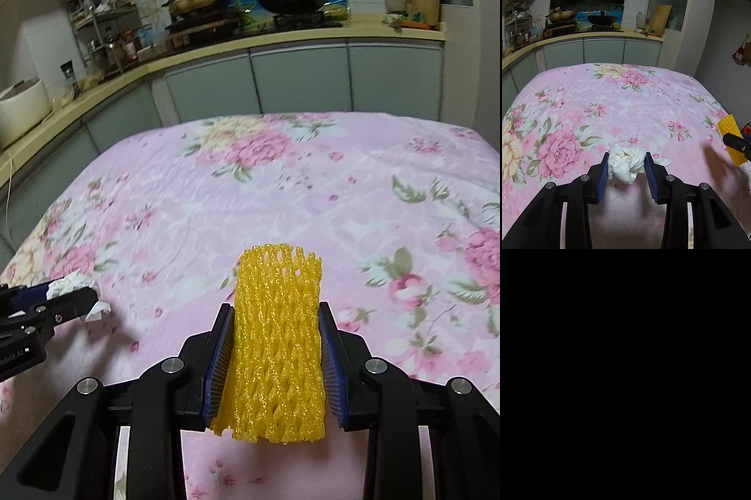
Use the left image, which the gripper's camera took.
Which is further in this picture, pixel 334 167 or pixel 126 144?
pixel 126 144

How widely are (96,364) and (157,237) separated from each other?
136 millimetres

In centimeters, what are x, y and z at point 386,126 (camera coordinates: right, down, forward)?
(18.1, -16.6, 33.0)

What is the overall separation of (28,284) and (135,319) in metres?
0.20

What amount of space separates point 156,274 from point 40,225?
0.926ft

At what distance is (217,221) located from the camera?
273mm

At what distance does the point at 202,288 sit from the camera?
8.75 inches

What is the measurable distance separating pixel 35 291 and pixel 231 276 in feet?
0.53

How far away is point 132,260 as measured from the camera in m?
0.26

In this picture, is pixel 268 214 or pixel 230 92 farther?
pixel 230 92

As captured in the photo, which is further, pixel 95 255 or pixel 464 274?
pixel 95 255

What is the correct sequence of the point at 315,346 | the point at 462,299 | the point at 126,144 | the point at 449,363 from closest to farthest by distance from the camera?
the point at 315,346, the point at 449,363, the point at 462,299, the point at 126,144

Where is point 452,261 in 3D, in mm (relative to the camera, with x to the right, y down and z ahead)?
(150, 10, 177)

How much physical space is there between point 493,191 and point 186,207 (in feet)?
1.06

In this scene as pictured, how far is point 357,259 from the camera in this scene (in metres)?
0.20

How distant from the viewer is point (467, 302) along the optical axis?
0.15 m

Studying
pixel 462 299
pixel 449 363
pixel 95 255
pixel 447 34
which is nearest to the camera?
pixel 449 363

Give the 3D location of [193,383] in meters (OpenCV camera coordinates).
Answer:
(-0.016, 0.037, 0.073)

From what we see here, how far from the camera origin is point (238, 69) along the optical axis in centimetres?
93.6

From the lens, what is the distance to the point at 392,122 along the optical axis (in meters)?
0.34

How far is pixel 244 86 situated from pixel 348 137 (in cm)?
84.0

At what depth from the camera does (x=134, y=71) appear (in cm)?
89.8

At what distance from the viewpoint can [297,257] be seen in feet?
0.39
